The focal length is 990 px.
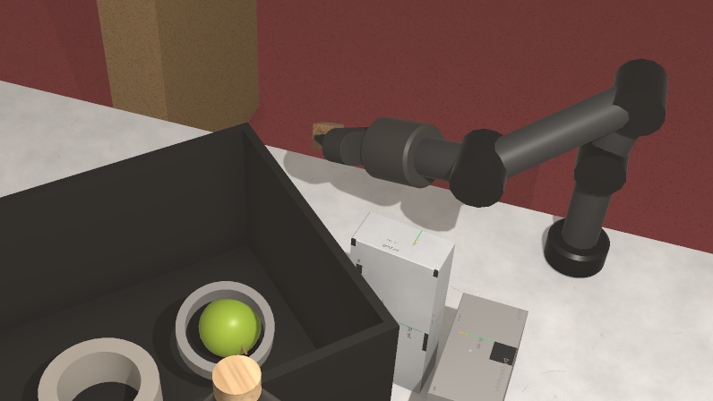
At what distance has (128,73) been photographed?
2.060 metres

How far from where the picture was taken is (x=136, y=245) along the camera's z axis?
1.029 m

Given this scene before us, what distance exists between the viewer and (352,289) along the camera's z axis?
87.0 centimetres

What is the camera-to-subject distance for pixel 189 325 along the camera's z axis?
102.9 cm

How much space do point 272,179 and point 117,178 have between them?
14.9 cm

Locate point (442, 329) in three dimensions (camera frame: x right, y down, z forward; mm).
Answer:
(91, 137, 1044)

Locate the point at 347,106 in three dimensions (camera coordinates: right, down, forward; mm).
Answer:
(-23, -260, 2729)

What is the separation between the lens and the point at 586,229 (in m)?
1.071

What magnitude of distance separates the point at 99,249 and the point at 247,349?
0.601 ft

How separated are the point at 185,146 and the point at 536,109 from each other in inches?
75.25

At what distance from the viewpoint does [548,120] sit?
37.44 inches

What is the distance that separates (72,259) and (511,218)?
503 mm

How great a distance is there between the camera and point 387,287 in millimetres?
902

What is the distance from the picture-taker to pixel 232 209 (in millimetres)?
1068

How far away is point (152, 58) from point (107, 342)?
1158 mm

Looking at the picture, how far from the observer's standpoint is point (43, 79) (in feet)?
9.027

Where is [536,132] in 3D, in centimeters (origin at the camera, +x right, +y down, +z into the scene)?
(17.2, -6.5, 94.5)
